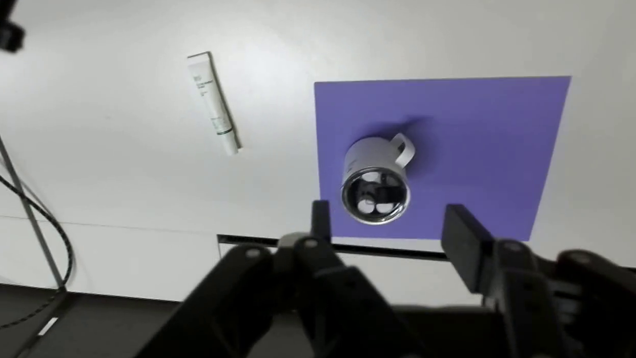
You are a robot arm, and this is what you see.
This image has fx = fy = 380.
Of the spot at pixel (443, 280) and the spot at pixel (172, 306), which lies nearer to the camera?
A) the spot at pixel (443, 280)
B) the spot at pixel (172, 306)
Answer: A
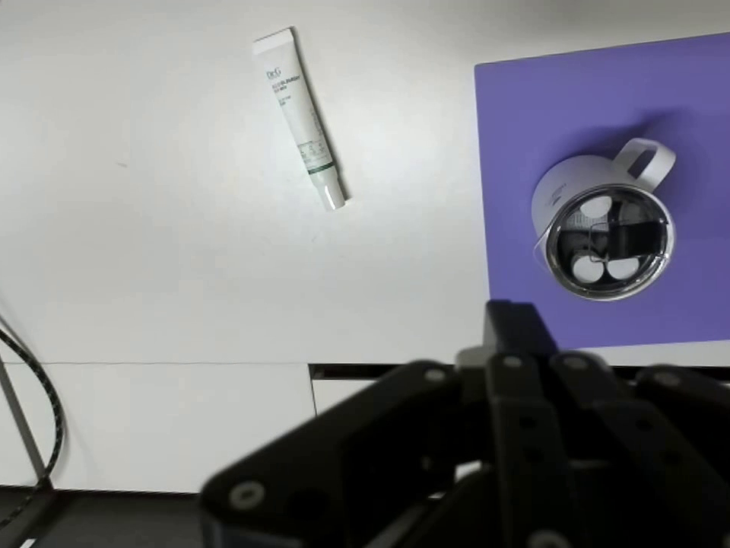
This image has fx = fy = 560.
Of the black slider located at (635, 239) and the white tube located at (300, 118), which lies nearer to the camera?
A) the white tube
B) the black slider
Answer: B
